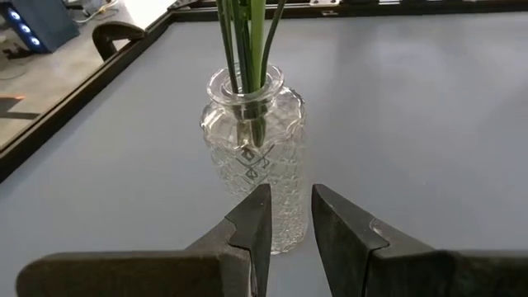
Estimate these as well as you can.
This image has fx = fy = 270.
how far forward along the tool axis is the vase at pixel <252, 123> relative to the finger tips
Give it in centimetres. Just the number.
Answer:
2.5
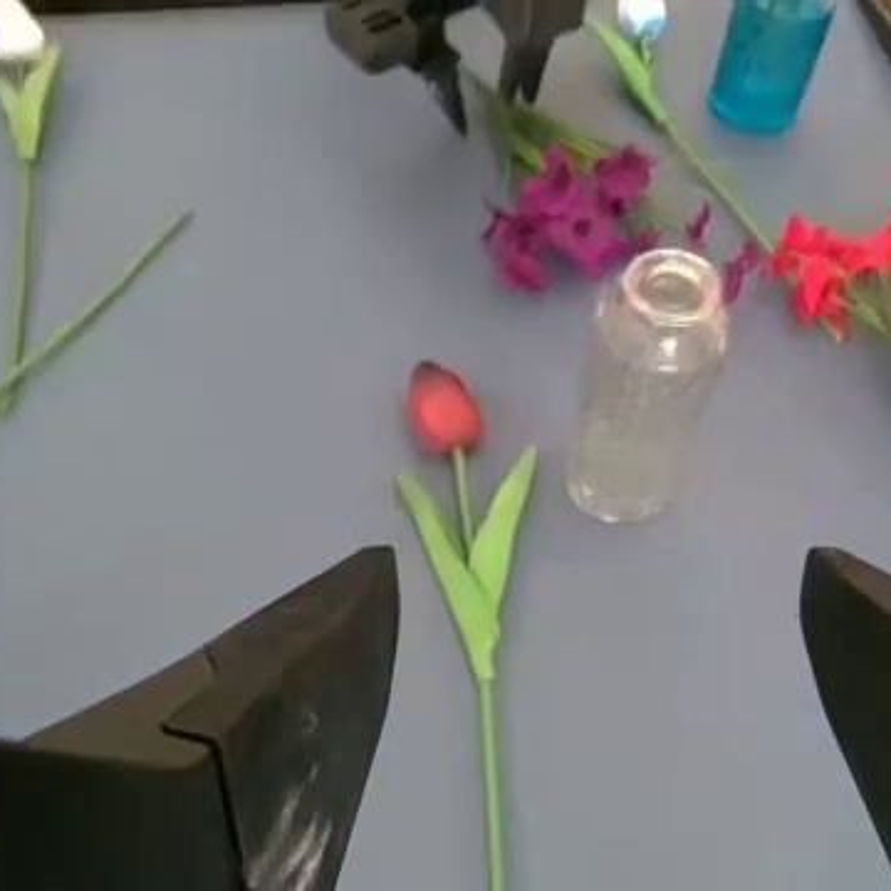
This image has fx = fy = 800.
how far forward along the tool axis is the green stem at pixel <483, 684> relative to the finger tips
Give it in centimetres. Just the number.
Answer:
18.5
